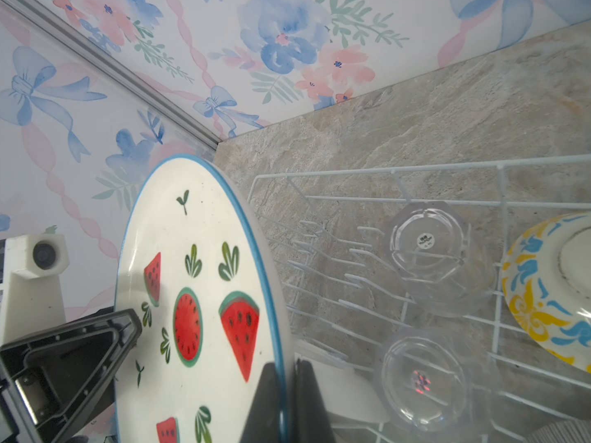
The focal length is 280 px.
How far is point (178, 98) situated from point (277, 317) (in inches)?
28.32

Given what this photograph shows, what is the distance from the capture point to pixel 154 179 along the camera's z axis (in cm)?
18.0

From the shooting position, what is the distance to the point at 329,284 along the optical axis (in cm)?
39.8

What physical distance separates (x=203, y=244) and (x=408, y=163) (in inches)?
12.90

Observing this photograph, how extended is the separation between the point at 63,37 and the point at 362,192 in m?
0.655

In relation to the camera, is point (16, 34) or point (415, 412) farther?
point (16, 34)

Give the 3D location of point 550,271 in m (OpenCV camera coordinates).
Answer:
(0.181, 0.033, 0.204)

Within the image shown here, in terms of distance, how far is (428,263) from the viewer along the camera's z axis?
21.8cm

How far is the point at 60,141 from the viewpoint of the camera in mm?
548

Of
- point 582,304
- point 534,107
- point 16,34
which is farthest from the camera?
point 16,34

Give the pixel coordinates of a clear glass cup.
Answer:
[431, 255]

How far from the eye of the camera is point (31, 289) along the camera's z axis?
0.650ft

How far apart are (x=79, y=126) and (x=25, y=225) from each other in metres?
0.214

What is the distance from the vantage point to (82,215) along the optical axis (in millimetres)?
574

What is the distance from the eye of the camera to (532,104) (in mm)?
320

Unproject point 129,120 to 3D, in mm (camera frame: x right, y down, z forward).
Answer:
(-399, -228, 650)

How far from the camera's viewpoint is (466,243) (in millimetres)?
206

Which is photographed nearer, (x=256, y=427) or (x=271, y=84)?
(x=256, y=427)
